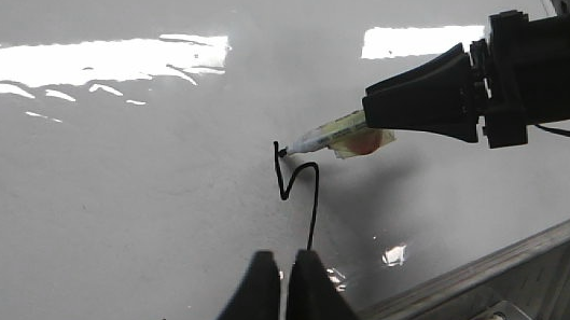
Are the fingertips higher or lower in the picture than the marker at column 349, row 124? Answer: lower
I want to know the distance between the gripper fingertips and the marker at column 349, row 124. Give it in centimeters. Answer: 25.1
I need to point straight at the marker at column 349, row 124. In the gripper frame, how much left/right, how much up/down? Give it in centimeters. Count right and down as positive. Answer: 4.6, 4.6
